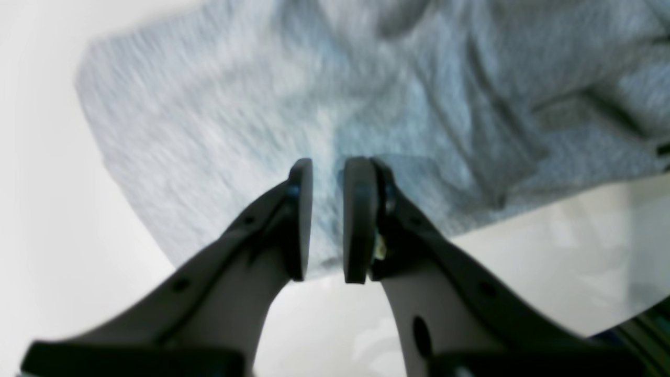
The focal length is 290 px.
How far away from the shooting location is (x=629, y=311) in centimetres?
18.6

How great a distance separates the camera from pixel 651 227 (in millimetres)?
171

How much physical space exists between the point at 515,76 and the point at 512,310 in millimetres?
124

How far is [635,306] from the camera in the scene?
18.4cm

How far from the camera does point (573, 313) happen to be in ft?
0.63

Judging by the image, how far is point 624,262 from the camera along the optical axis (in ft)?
0.58

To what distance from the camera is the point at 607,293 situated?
0.609 ft

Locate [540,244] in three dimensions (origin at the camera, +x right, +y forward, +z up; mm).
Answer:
(130, 184, -34)

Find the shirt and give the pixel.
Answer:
(324, 246)

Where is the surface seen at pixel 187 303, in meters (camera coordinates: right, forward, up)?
(-0.030, 0.056, -0.022)

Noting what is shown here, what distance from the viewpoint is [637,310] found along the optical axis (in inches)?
7.26

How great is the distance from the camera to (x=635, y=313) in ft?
0.61
